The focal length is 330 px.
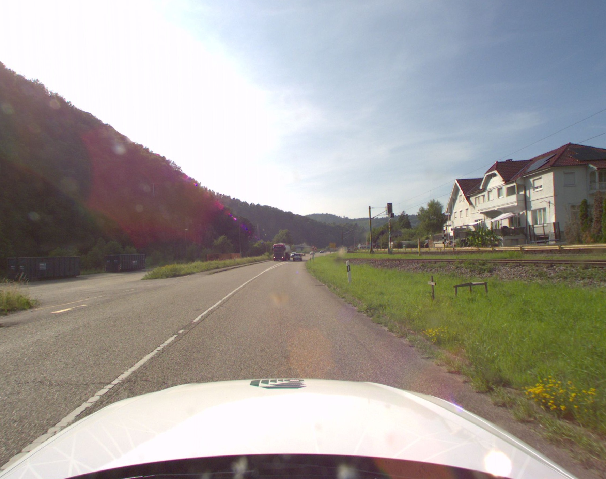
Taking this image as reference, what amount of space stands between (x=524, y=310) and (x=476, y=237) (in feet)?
150

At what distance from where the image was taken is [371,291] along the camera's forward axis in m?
10.9

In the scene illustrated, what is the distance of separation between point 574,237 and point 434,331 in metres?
31.1

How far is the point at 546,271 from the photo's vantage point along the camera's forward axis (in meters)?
10.7

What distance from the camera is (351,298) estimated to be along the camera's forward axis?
10802 mm

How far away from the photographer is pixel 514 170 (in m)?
46.6

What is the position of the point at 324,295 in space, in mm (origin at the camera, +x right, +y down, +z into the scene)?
(732, 2058, 12253)

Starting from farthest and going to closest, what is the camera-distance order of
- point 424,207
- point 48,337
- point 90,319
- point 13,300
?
1. point 424,207
2. point 13,300
3. point 90,319
4. point 48,337

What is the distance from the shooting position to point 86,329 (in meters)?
6.59

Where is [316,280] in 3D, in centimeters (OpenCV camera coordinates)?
(70, 239, 1931)

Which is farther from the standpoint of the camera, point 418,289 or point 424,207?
point 424,207

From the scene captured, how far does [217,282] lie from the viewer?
730 inches

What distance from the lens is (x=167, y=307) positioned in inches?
379

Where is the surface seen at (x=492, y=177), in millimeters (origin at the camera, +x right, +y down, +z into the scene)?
(26042, -8447, 49246)

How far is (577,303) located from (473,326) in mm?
2506

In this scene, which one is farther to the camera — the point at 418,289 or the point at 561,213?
the point at 561,213

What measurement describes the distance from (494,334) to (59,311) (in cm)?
1062

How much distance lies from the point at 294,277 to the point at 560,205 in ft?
111

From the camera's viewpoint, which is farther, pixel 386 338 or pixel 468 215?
pixel 468 215

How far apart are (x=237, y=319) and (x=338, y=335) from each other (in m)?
2.77

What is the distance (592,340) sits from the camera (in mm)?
4432

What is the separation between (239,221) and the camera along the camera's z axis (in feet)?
199

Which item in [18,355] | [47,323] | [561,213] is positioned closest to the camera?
[18,355]
